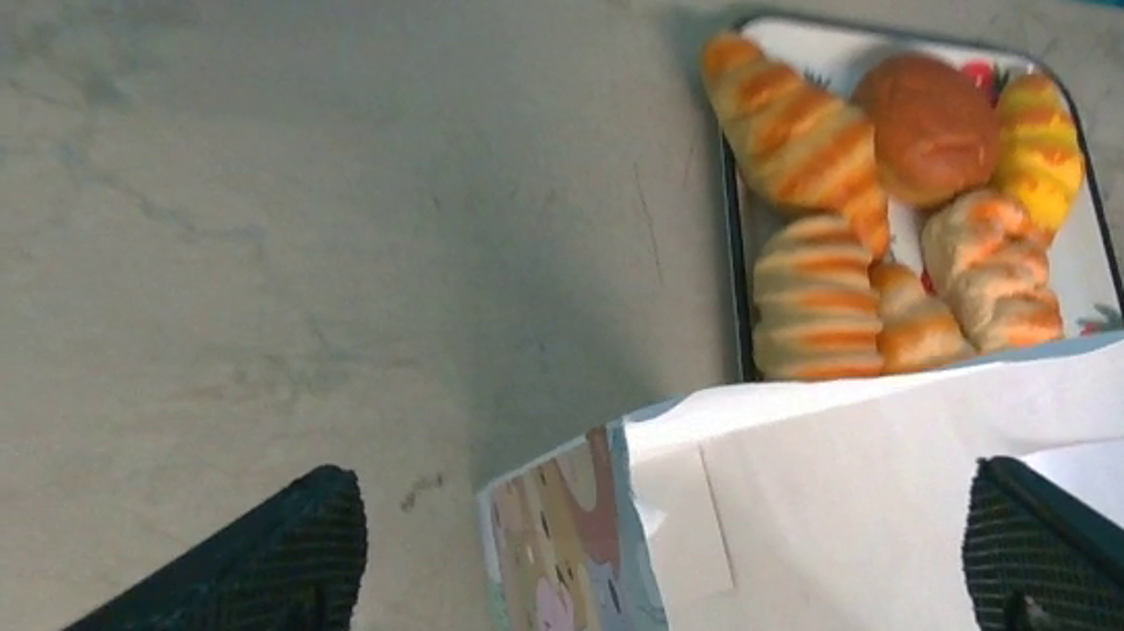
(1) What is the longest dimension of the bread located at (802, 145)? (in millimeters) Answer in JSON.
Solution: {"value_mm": 115}
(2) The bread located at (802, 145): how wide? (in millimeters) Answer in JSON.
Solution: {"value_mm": 66}
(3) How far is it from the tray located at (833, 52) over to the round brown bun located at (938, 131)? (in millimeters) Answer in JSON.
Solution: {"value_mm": 89}
